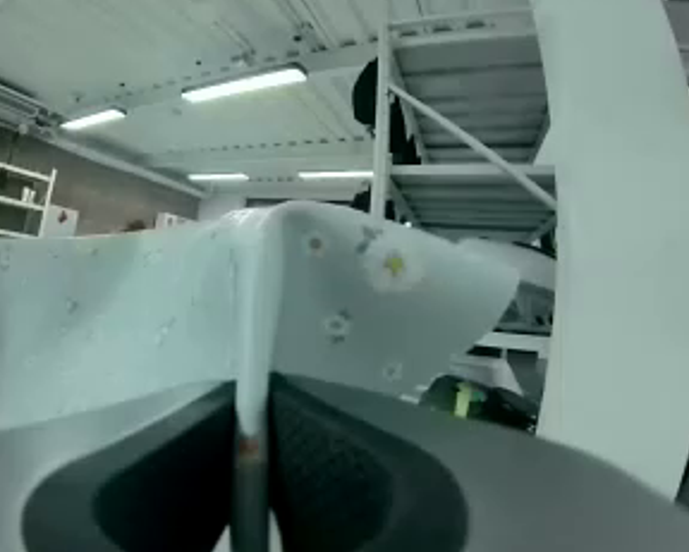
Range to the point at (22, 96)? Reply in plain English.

Relative to the camera, the point at (22, 96) sits at a depth of 9.6ft.

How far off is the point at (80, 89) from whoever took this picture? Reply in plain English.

The camera's distance to the point at (80, 89) comes out to 10.4ft.

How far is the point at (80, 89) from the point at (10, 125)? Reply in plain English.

The segment joining the point at (80, 89) and the point at (10, 125) has a length of 5.0ft.

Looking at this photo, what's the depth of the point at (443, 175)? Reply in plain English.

In camera coordinates, the point at (443, 175) has a depth of 3.3ft.

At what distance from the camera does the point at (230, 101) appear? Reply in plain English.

The distance from the camera to the point at (230, 101) is 11.6ft.

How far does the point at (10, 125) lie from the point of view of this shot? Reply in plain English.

From where the picture was taken, the point at (10, 125) is about 11.1ft away.

